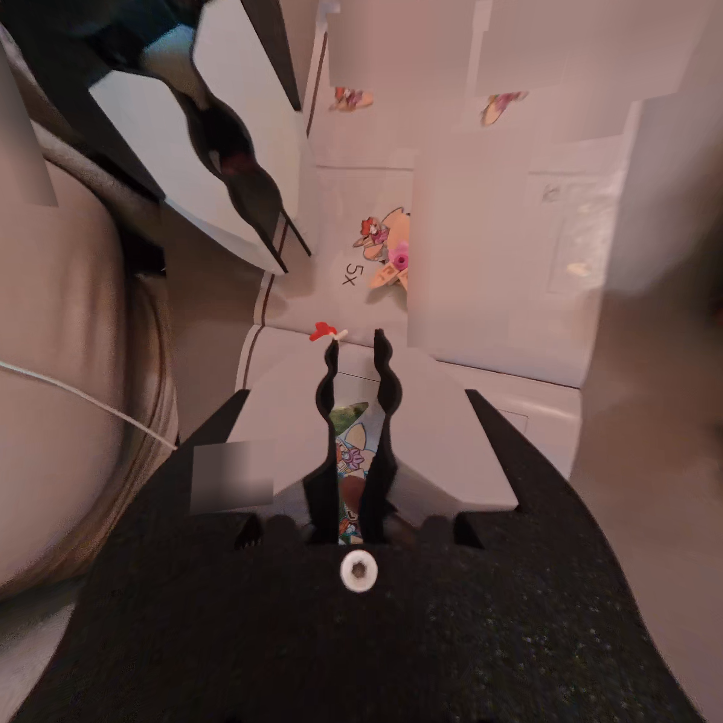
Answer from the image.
sensor-to-surface at (696, 240) distance: 132 millimeters.
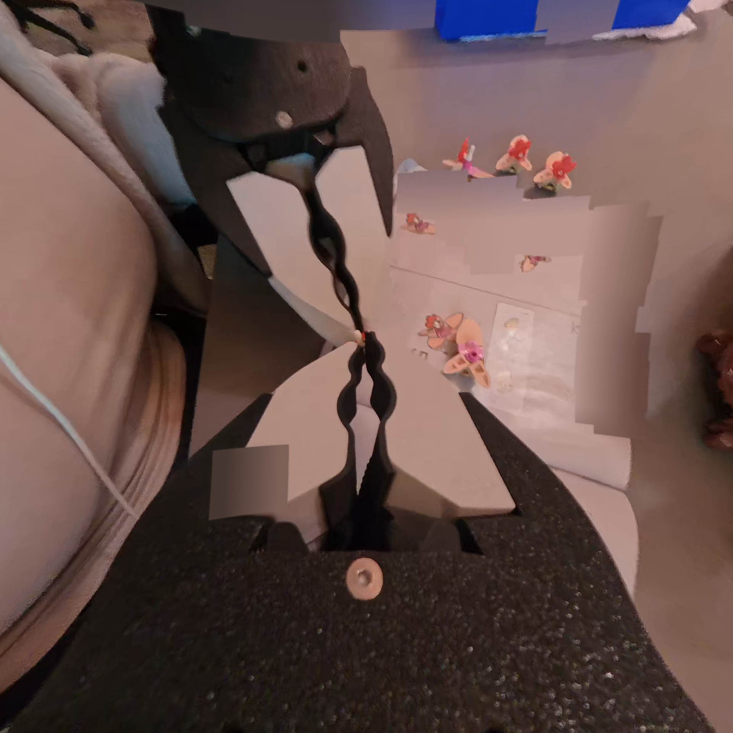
sensor-to-surface at (631, 680) distance: 40 millimeters.
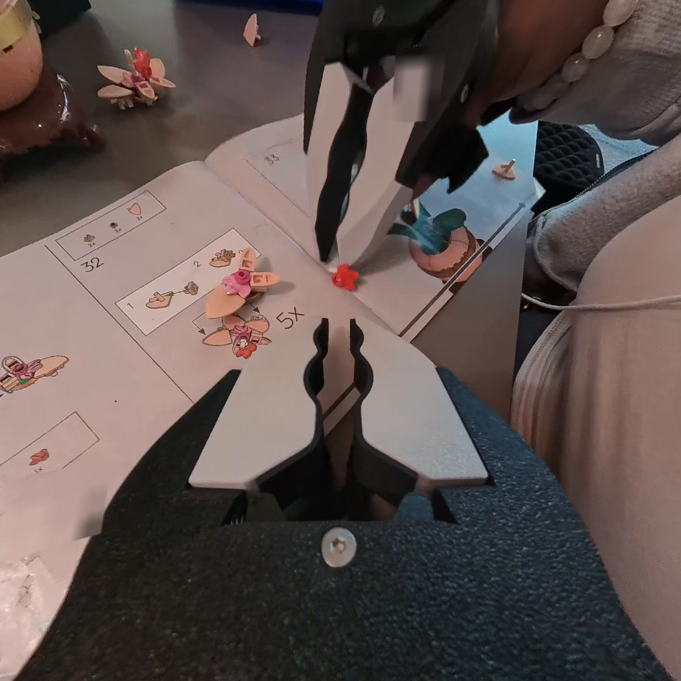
sensor-to-surface at (376, 85) distance: 152 millimeters.
